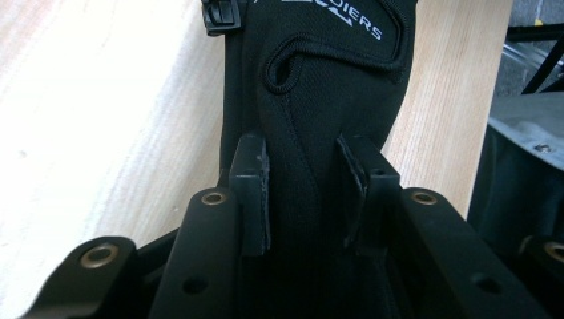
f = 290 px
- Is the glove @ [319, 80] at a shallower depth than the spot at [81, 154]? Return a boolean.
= true
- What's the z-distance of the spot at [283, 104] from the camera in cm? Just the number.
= 9.0
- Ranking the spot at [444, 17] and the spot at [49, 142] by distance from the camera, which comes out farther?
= spot at [444, 17]
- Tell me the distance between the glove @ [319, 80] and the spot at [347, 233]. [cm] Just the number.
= 4.9
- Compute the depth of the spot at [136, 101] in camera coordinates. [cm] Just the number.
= 15.0
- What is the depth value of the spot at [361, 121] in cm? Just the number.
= 9.9
